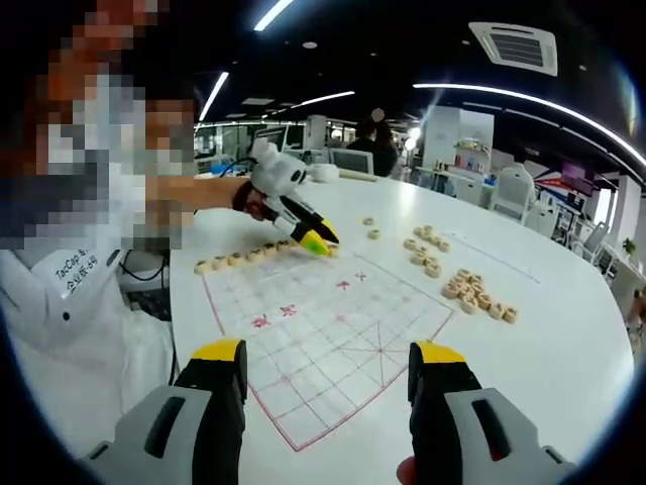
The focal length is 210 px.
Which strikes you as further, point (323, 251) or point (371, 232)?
point (371, 232)

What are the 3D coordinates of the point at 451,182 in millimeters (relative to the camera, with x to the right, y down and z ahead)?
(2169, -1072, 3165)

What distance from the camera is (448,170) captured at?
3481mm

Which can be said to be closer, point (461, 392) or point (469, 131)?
point (461, 392)

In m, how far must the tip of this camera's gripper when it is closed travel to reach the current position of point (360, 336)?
0.097

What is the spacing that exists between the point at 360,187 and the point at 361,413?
909 millimetres

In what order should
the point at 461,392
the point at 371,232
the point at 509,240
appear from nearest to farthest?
the point at 461,392 → the point at 371,232 → the point at 509,240

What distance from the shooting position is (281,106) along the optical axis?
16.010 ft

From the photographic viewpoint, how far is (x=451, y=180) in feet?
10.372

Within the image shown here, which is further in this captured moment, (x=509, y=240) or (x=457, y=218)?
(x=457, y=218)

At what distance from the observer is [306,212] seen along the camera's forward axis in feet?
1.249

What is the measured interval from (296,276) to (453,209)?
0.714 meters

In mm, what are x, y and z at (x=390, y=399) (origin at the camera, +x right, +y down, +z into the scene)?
(54, 135, 142)

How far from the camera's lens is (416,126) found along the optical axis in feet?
14.822

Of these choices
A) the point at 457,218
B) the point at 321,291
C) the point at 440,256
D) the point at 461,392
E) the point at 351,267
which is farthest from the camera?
the point at 457,218

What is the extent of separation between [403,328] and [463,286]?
0.444 feet

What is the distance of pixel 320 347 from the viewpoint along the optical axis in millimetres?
197

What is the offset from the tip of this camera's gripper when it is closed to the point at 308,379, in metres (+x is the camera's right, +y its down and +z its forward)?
(-0.029, 0.066, 0.034)

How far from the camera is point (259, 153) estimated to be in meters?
0.303

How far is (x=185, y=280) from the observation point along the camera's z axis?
27.0cm

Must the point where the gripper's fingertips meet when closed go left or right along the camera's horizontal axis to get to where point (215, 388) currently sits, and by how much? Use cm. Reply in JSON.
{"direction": "left", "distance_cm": 5.3}

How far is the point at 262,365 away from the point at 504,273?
0.456 m

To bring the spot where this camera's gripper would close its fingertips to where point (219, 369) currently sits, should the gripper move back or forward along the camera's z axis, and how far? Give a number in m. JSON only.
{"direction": "back", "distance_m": 0.059}

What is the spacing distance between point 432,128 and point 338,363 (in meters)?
5.588

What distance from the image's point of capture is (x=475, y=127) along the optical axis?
2.857m

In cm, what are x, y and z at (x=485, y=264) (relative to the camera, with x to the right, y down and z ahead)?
(33.1, 4.3, 35.7)
